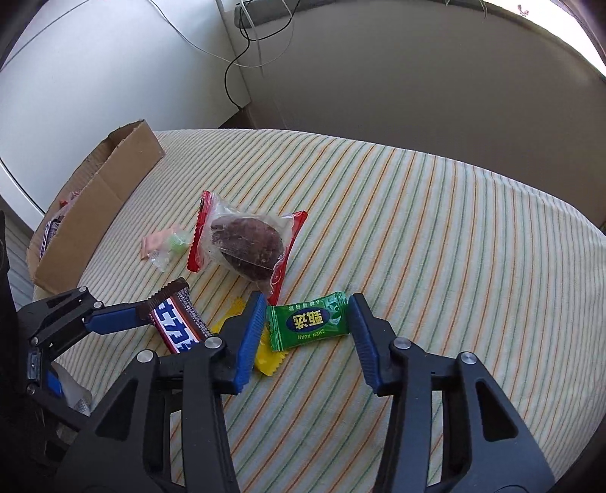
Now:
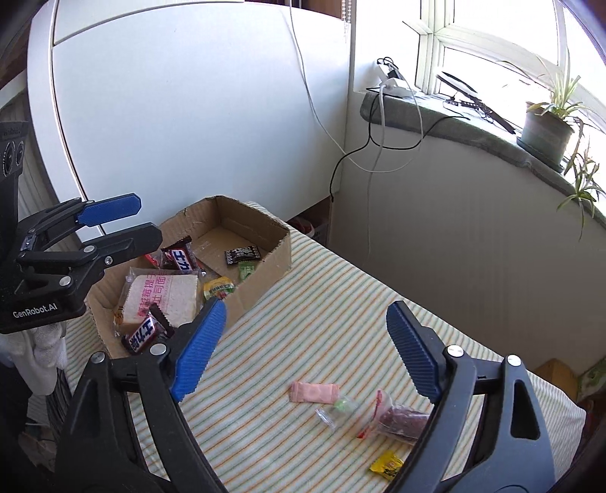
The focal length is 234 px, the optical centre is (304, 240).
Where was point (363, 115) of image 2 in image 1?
[237, 25]
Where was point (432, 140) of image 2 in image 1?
[303, 13]
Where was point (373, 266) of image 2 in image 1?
hidden
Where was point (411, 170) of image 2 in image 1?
[294, 47]
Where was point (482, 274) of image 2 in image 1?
[416, 121]
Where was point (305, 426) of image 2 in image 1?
[149, 282]
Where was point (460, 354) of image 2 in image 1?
on the gripper
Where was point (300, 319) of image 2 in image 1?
[160, 185]
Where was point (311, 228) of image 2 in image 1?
hidden
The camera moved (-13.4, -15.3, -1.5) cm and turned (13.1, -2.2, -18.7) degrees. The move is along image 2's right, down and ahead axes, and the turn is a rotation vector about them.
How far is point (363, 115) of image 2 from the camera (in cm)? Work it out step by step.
Match in image 1: (237, 25)
Lens distortion: too large to triangulate
Depth by eye ≈ 51.8 cm
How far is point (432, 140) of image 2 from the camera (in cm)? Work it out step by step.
Match in image 1: (303, 13)
Lens distortion: too large to triangulate
Depth by eye ≈ 43.1 cm
